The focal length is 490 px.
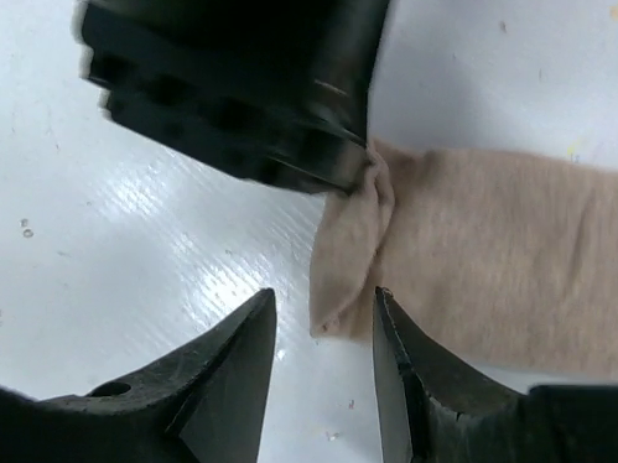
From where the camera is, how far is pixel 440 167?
19.3 centimetres

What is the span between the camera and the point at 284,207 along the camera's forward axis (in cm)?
20.4

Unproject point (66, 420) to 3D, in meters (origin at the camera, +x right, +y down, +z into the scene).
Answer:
(-0.021, 0.017, 0.043)

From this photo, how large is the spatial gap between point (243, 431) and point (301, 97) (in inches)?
2.82

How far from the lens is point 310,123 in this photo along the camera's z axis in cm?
9.7

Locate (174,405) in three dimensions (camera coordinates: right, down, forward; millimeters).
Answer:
(-19, 24, 68)

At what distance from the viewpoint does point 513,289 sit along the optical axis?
0.19 m

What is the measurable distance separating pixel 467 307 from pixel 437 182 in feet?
0.17

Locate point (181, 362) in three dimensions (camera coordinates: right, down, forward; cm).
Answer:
(-2.4, 2.4, 9.2)

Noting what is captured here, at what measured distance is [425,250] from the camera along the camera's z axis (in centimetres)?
19.2

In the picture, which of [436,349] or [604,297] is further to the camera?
[604,297]

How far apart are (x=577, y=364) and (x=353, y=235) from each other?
0.10 m

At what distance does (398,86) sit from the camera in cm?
19.9

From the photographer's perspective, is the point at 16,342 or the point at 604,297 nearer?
the point at 604,297

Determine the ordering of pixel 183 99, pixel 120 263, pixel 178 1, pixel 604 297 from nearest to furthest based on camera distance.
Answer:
1. pixel 178 1
2. pixel 183 99
3. pixel 604 297
4. pixel 120 263

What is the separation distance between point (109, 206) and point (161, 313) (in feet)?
0.17

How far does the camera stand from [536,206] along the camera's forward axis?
0.19 m

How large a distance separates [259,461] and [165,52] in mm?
163

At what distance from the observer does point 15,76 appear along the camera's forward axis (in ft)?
0.76

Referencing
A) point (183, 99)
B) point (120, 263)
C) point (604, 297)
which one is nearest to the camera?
point (183, 99)

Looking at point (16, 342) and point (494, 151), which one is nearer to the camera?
point (494, 151)

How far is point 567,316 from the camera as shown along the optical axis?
18.1 cm

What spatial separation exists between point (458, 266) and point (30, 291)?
18.8 cm
